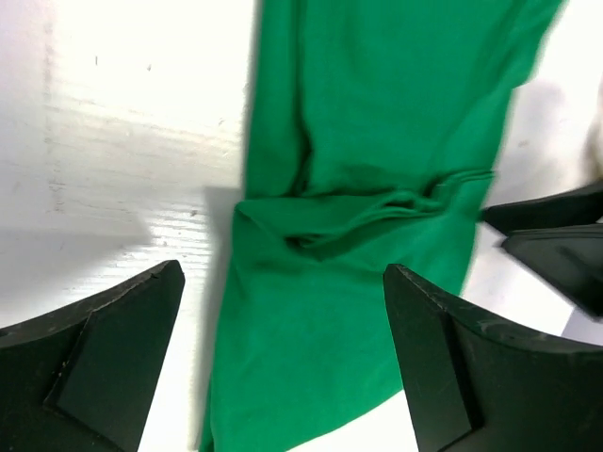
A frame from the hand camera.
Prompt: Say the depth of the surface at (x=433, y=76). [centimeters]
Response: Somewhere near 22.1 centimeters.

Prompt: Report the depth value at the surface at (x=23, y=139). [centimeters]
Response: Approximately 12.9 centimeters.

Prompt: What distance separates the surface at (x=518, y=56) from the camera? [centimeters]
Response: Its depth is about 25.9 centimeters.

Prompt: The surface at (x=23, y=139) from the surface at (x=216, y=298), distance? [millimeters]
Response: It's about 110 millimeters.

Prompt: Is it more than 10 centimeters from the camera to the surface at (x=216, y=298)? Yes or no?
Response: yes

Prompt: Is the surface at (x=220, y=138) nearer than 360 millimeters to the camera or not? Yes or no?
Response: yes

